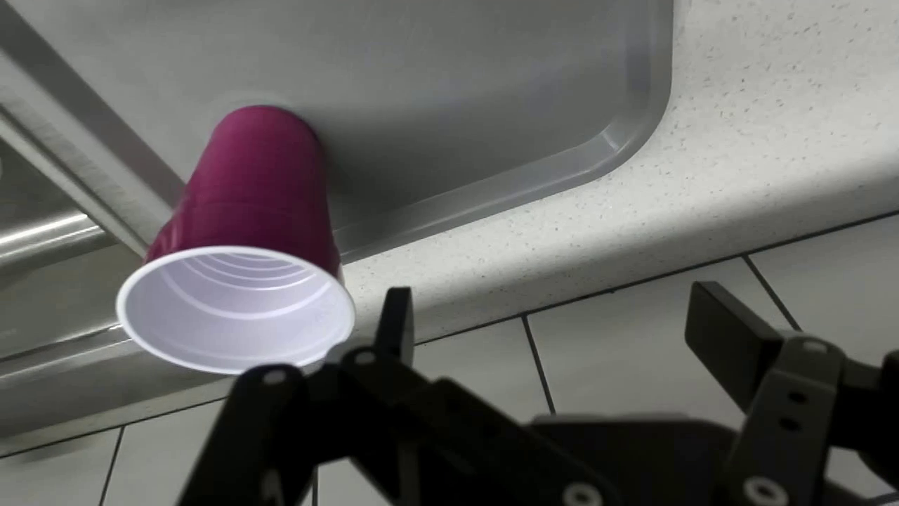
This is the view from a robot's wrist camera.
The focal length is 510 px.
To fit around the purple cup, the fingers should spread 87 mm.
From where the picture was taken, the purple cup is about 260 mm away.
